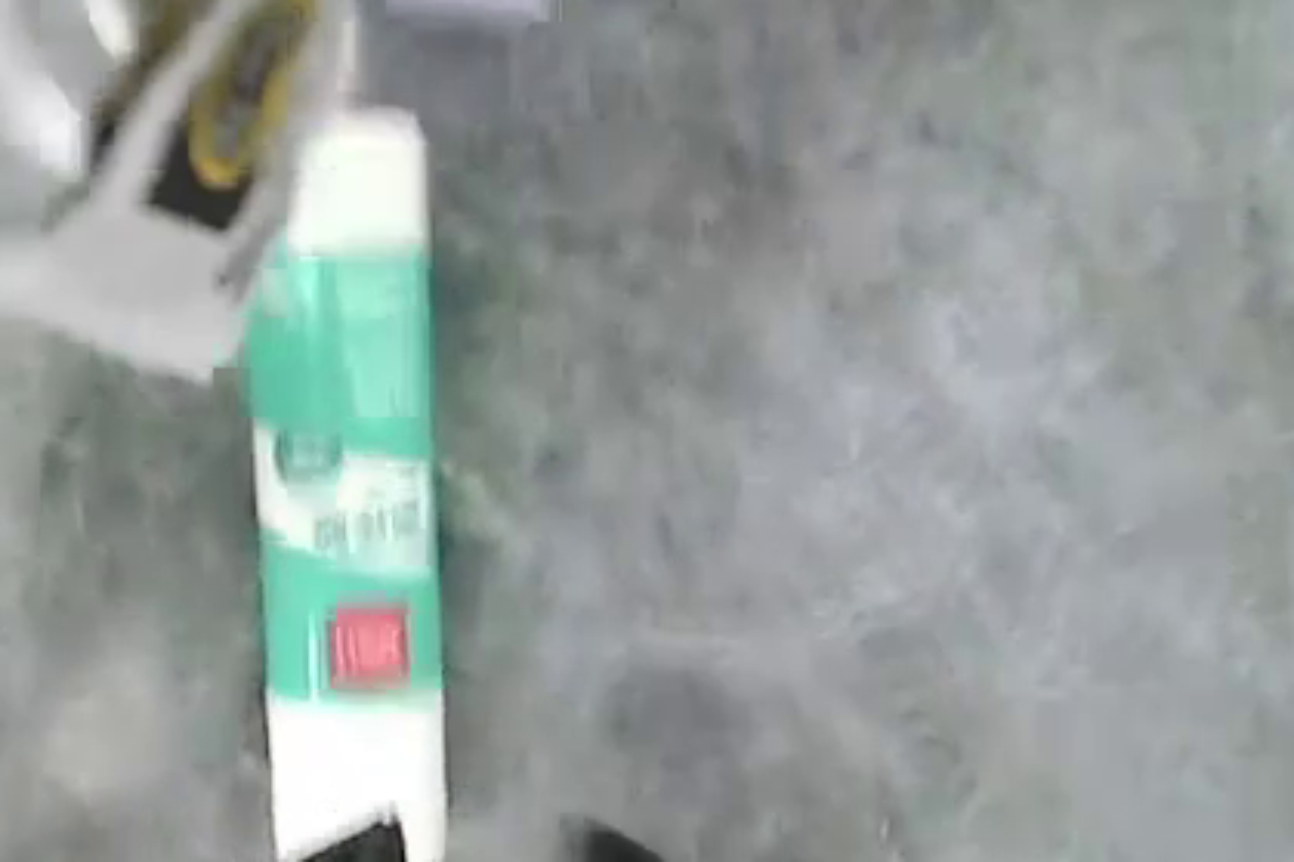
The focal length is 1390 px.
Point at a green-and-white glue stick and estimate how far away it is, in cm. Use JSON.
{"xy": [338, 347], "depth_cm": 14.9}
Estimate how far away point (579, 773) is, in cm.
17.8
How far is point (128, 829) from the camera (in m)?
0.175
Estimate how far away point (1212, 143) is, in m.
0.175
